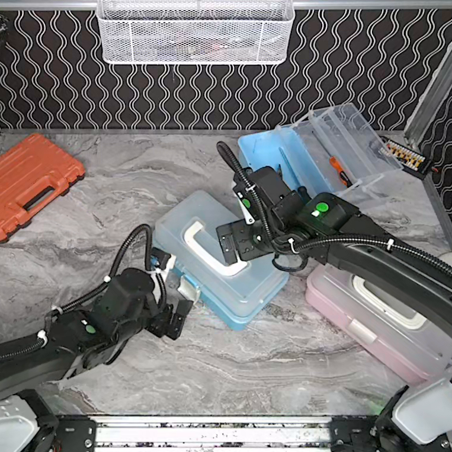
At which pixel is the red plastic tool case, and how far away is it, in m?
(15, 189), 1.040 m
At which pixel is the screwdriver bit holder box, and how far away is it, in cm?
(402, 155), 115.1 cm
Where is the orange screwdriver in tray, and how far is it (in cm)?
(336, 163), 102.8 cm
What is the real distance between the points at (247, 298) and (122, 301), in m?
0.256
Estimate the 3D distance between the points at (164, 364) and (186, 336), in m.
0.068
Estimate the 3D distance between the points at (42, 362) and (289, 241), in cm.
34.3
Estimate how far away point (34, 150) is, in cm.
111.8
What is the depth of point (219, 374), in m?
0.834
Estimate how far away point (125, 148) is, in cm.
119.5
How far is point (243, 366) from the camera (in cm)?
84.8
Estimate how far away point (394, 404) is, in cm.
66.9
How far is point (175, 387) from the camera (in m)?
0.820
